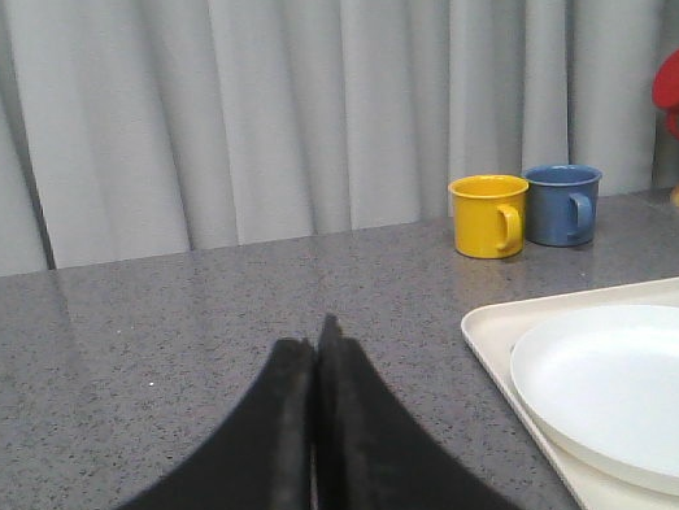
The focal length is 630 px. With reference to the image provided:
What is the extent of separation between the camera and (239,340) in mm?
535

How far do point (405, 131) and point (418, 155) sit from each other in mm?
38

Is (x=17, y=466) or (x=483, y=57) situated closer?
(x=17, y=466)

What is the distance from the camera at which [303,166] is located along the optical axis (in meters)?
0.744

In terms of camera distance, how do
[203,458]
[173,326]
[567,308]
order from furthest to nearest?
[173,326] → [567,308] → [203,458]

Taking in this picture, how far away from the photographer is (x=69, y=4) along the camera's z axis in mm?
634

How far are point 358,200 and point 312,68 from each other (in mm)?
163

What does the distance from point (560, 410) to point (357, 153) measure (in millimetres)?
413

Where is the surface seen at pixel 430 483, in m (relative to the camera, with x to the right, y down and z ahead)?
(0.010, 0.026, 0.073)

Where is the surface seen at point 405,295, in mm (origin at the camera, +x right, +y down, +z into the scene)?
(61, 37, 592)

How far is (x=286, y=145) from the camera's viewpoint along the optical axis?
726mm

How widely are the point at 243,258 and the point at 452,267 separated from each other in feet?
0.771

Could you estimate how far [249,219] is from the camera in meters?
0.751

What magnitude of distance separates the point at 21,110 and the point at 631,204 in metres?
0.705

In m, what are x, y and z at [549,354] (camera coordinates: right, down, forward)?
(0.151, 0.072, 0.466)

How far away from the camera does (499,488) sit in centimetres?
35.4

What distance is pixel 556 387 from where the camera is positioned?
1.424 ft

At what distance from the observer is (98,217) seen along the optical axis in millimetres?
714

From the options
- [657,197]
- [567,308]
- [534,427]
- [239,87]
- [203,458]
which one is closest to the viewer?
[203,458]

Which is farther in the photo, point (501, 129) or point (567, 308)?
point (501, 129)

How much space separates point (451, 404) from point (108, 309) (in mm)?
355

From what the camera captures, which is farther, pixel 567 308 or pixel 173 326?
pixel 173 326

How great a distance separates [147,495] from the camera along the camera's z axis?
0.067 metres
